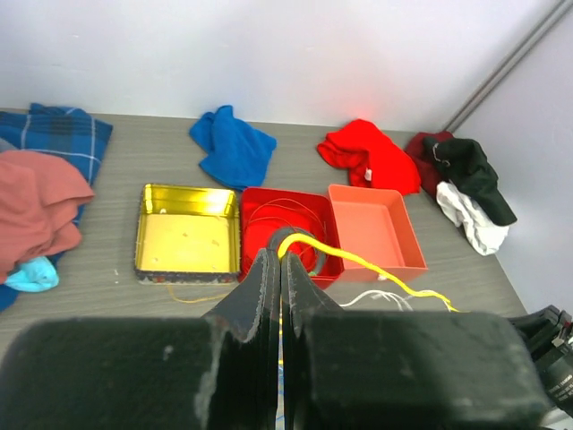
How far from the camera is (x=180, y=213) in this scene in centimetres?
66.8

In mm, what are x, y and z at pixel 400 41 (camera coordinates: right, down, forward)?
(246, -380, 756)

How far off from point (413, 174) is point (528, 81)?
34.0 cm

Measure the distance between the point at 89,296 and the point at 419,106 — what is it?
88.7 centimetres

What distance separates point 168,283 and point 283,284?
0.531 meters

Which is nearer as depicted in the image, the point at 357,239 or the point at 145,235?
the point at 145,235

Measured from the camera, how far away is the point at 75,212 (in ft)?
1.864

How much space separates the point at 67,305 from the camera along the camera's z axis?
529mm

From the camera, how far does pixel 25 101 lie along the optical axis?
0.676 m

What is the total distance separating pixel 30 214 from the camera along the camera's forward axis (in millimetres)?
501

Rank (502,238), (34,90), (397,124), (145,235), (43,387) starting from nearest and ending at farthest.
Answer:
(43,387) → (145,235) → (34,90) → (502,238) → (397,124)

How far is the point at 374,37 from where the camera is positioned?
2.403ft

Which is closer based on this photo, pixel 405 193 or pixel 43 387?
pixel 43 387

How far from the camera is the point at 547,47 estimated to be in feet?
2.585

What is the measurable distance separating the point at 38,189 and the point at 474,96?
1.021 meters

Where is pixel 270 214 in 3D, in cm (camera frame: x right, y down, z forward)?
(-3.4, -0.5, 72.6)

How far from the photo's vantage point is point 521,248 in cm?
85.5

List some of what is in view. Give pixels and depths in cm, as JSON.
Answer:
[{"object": "yellow tin", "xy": [183, 243], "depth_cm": 63.6}]
